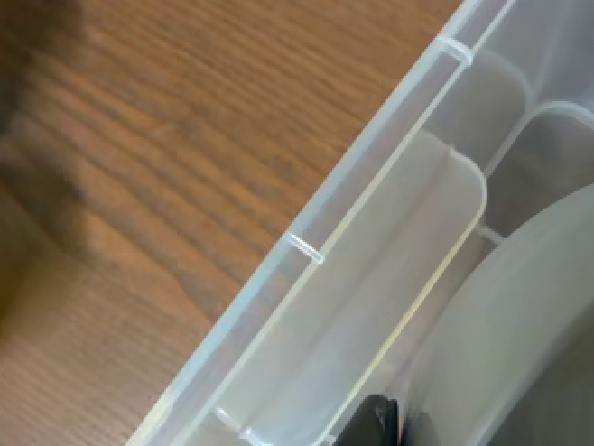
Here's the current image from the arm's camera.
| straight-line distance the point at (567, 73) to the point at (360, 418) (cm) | 20.4 |
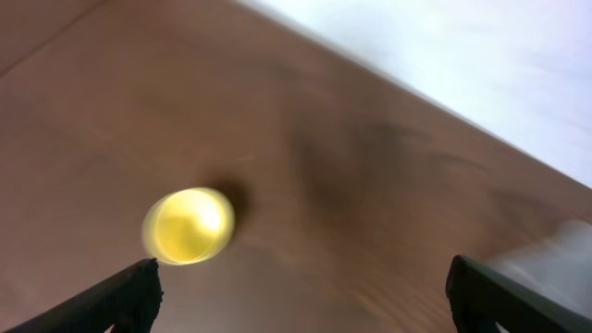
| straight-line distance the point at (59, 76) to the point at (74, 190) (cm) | 19.0 |
